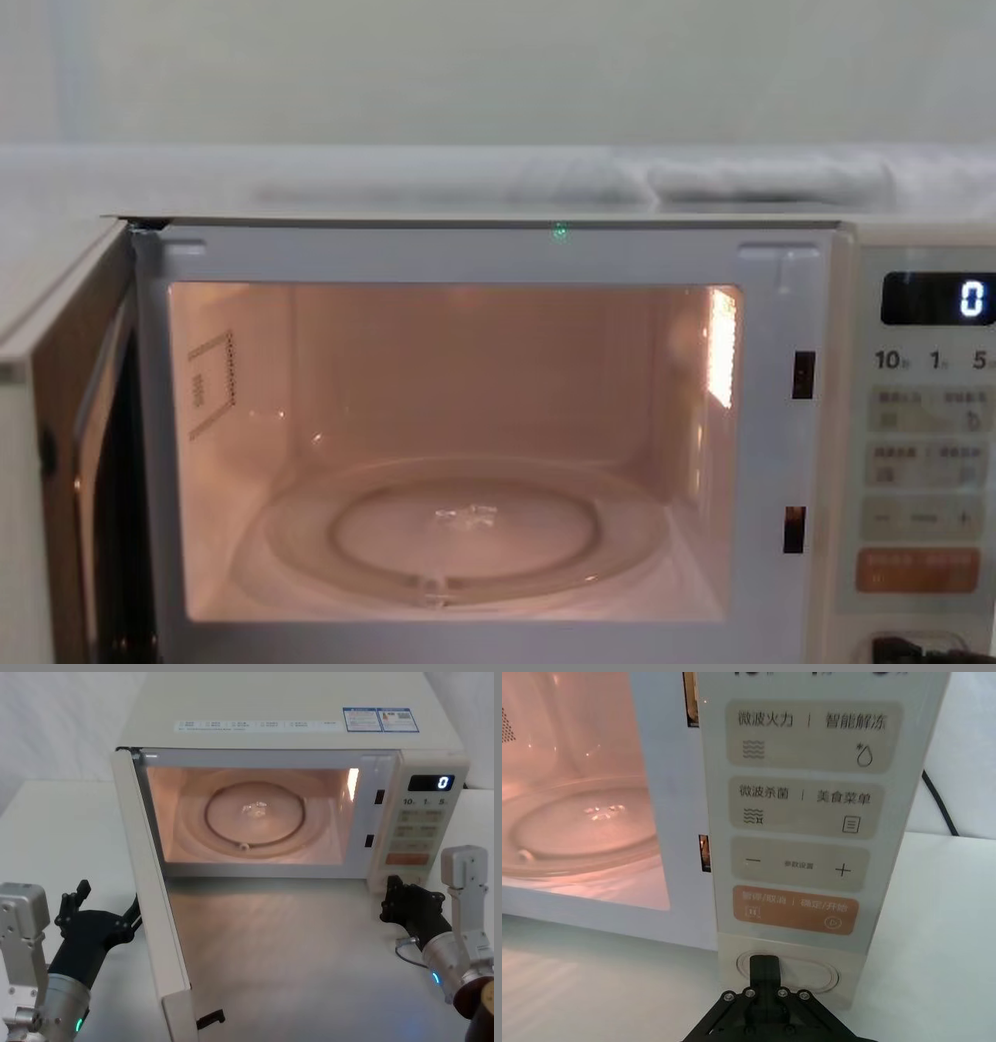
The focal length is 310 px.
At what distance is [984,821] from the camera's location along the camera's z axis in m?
0.387

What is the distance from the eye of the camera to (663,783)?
12.8cm

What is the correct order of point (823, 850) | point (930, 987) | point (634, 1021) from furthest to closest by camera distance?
point (930, 987) > point (634, 1021) > point (823, 850)

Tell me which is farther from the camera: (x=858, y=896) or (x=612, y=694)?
(x=612, y=694)

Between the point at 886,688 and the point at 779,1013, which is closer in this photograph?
the point at 886,688

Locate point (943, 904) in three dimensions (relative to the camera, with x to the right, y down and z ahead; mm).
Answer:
(184, 41, 289)

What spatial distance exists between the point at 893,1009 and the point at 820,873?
0.131 metres

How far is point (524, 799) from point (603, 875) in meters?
0.216

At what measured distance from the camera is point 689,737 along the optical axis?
115 mm

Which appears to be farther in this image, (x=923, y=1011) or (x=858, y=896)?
(x=923, y=1011)

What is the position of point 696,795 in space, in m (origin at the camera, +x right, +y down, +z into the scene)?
(-0.023, -0.028, 0.128)

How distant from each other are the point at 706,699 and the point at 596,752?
426 mm

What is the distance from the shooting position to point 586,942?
0.248 metres

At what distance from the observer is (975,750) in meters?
0.346

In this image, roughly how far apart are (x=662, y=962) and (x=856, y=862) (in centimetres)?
17.0

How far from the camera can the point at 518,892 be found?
9.06 inches

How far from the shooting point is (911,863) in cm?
35.2

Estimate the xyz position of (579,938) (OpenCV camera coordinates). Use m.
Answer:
(-0.143, 0.064, 0.252)

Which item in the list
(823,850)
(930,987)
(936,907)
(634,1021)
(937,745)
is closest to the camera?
(823,850)

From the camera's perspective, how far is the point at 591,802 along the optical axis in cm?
35.8

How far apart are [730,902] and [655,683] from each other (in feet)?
0.322

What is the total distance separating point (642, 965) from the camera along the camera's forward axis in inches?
8.99

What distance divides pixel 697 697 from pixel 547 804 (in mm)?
328
